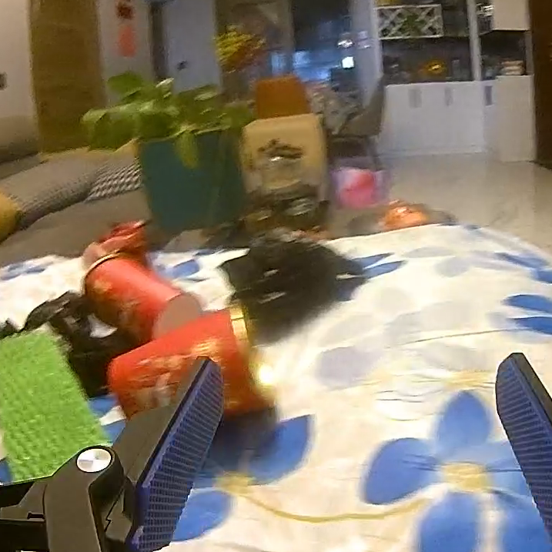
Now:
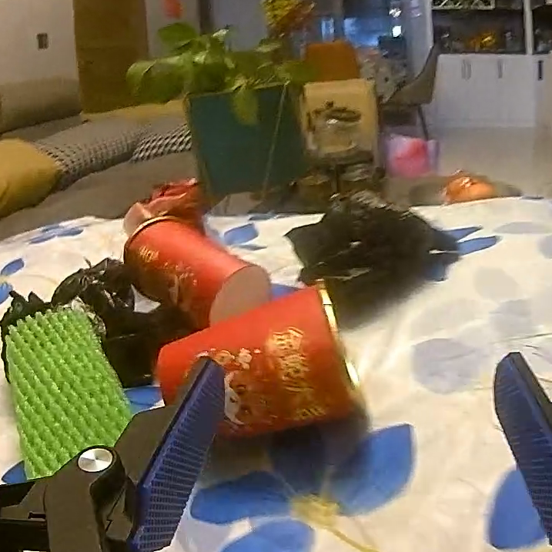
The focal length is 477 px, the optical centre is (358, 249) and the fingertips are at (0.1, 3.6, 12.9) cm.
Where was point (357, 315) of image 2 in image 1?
[276, 330]
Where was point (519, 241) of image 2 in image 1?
[422, 263]
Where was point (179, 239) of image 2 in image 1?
[128, 274]
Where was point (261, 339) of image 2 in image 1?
[188, 349]
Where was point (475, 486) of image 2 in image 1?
[355, 457]
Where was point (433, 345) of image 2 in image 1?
[336, 352]
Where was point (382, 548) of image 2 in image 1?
[282, 507]
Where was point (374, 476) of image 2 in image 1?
[281, 455]
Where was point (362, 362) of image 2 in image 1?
[278, 368]
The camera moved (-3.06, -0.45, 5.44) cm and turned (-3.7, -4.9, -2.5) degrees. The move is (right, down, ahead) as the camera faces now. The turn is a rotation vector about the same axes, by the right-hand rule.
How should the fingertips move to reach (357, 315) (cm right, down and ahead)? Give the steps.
Match in image 1: (276, 330)
Lens distortion: small
Corrected for the turn = (276, 330) rotated by (3.7, 4.9, 2.5) degrees = (315, 295)
Parallax in x = 315 - 357 = -42 px
Pixels from centre = 315 - 358 = -43 px
Depth = (focal length * move right - pixels from centre * move ahead) / parallax = (477 * (-3.06) - (-43) * 5.44) / (-42) = (-1459.62 - (-233.92)) / (-42) = -1225.7 / (-42) = 29.2 cm
Right of the camera = (x - centre x) * depth / focal length = (357 - 358) * 29.2 / 477 = -0.1 cm
Down from the camera = (y - centre y) * depth / focal length = (315 - 249) * 29.2 / 477 = 4.0 cm
Offset = (right, down, depth) - fingertips = (-0.1, 4.0, 29.2) - (0.1, 3.6, 12.9) = (-0.2, 0.4, 16.3) cm
Is that point where the fingertips would close? no
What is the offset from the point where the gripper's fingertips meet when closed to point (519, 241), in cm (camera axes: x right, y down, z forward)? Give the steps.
Match in image 1: (422, 263)
Lens distortion: too large to triangulate
Estimated depth ~ 34.1 cm
Right of the camera ~ 12.0 cm
Down from the camera ~ -0.6 cm
Offset = (right, down, depth) - fingertips = (12.0, -0.6, 34.1) - (0.1, 3.6, 12.9) = (11.9, -4.2, 21.2) cm
Is that point where the fingertips would close? no
